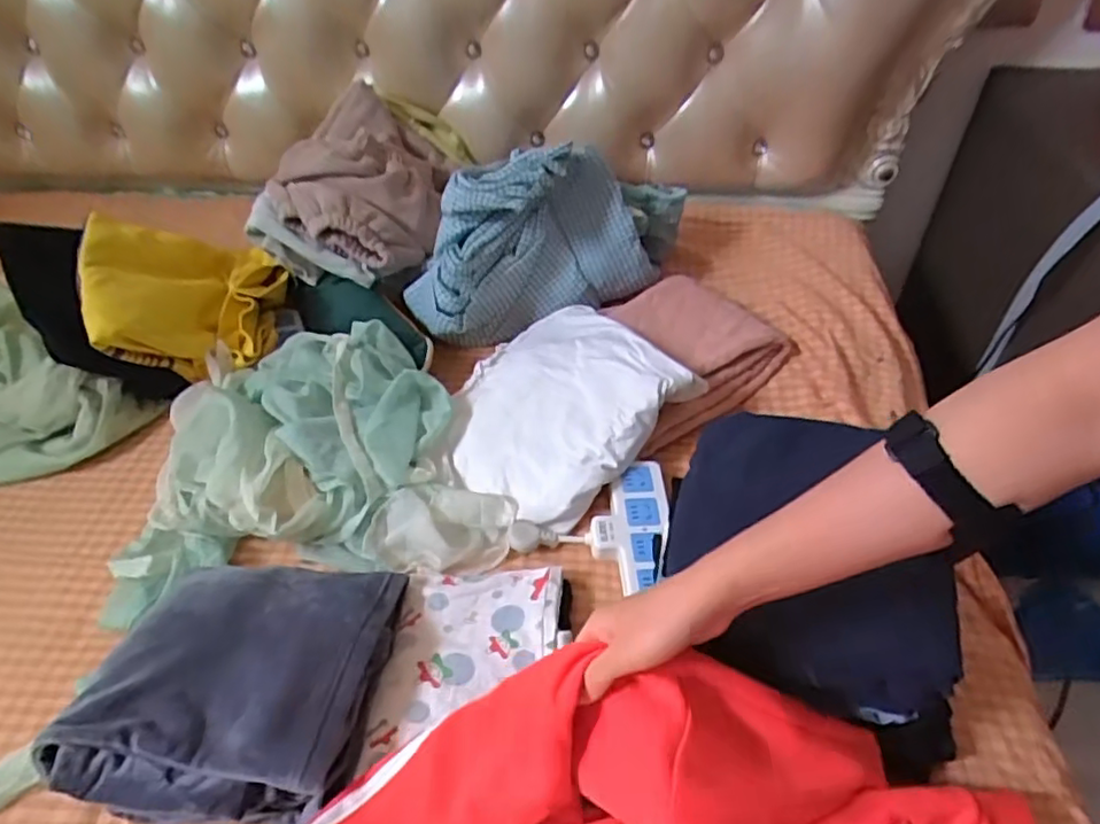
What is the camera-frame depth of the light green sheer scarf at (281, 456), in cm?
76.0
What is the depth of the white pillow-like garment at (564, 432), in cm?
81.7
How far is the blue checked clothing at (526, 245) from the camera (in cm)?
91.6
